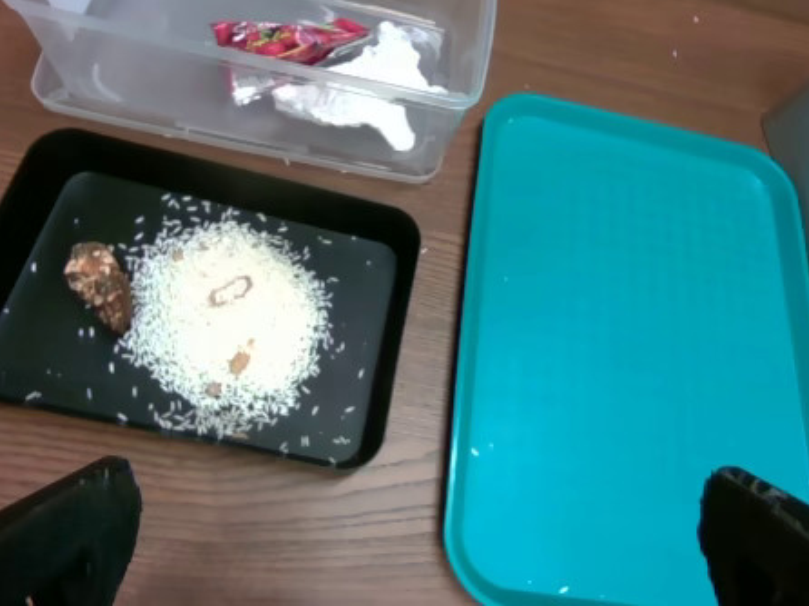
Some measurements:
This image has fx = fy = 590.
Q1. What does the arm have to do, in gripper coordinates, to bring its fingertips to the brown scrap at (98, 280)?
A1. 20.8 centimeters to the left, 9.3 centimeters down and 26.7 centimeters forward.

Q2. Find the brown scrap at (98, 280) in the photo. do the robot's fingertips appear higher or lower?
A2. Lower.

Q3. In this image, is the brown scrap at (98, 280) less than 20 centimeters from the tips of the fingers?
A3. Nope.

